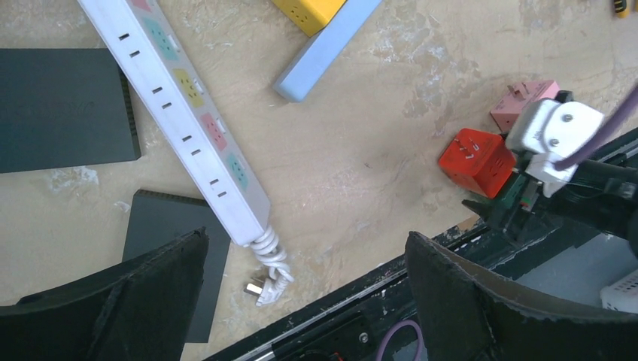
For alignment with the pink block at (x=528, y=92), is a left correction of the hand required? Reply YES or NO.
NO

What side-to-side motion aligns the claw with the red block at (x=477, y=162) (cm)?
19.1 centimeters to the right

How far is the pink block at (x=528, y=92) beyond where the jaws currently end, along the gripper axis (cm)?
28.3 centimeters

